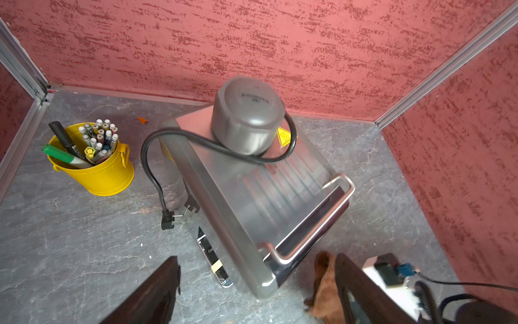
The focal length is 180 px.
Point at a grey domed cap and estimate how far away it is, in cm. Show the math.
Position in the image: (249, 110)
Edge pixels: (214, 102), (278, 128)
Apparent size = sqrt((278 - 214)**2 + (128 - 102)**2) = 69 px
Actual size ~ 6.6 cm
Distance = focal length * actual size / apparent size = 180 * 6.6 / 69 = 17.2 cm
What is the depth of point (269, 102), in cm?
18.0
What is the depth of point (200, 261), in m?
0.38
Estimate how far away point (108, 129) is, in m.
0.28
